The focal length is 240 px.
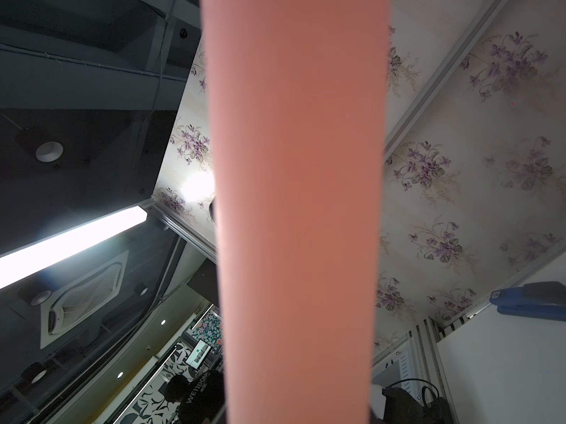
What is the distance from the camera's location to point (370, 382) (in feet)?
0.24

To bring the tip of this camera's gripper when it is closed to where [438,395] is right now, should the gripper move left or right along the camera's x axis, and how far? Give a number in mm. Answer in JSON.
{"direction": "right", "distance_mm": 327}

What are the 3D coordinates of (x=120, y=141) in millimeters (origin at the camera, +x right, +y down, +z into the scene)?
(-1851, -757, 2789)

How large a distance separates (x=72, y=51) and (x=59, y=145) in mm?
787

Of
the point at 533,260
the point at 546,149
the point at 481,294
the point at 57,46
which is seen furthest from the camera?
the point at 57,46

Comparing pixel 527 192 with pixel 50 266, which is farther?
pixel 50 266

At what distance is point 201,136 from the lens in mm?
735

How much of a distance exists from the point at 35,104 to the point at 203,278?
5.841 ft

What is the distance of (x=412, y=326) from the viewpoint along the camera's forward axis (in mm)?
706

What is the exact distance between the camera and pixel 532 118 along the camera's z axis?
0.47 metres

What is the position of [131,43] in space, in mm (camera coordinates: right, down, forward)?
(-1381, -1443, 2225)

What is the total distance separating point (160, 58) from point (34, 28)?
2.741 feet

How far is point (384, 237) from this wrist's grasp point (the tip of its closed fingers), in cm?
62.5

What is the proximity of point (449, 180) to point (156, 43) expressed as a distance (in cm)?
266.3

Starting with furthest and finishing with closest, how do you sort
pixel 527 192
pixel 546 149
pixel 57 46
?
pixel 57 46, pixel 527 192, pixel 546 149

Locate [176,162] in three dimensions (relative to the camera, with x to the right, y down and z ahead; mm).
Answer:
(-348, -154, 795)

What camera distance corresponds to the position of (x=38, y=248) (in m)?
0.56

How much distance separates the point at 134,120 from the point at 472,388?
3.21 m

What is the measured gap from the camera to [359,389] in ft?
0.23

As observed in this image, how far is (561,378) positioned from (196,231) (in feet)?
2.98

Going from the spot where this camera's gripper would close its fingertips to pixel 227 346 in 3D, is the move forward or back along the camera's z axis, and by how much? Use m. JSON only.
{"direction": "back", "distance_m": 0.027}

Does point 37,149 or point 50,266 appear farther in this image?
point 37,149

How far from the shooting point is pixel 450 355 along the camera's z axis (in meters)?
0.54

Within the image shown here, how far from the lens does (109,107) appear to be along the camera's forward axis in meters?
2.13

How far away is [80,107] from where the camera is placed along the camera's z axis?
6.291ft

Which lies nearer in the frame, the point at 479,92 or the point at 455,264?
the point at 479,92

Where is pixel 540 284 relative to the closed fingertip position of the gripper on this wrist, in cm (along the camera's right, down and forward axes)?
(44.2, 6.7, 30.0)
